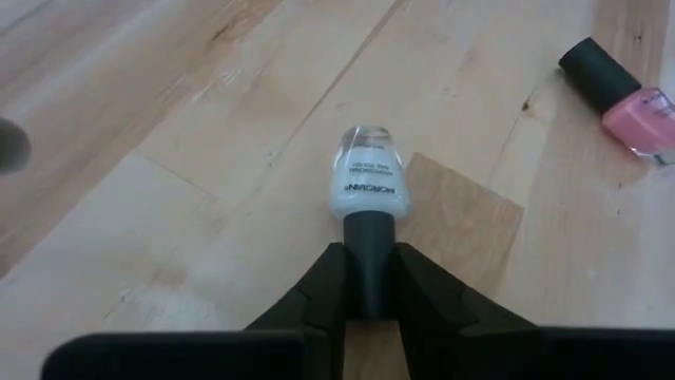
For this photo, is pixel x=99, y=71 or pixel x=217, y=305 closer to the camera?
pixel x=217, y=305

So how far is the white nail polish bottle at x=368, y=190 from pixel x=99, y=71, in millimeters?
97 millimetres

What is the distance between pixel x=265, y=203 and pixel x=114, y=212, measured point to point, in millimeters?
42 millimetres

